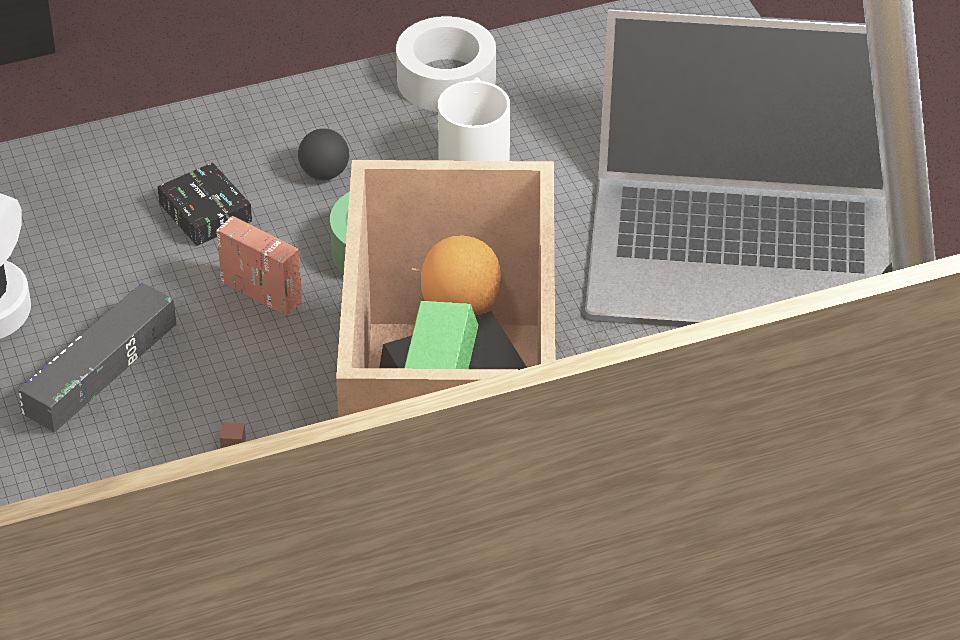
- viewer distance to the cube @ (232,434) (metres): 2.67
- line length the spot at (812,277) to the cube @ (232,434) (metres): 0.64
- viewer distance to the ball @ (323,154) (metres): 2.93
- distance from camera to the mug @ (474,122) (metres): 2.98
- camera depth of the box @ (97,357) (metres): 2.72
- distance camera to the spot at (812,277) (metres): 2.84
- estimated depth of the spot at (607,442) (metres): 2.24
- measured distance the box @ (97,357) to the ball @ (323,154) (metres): 0.37
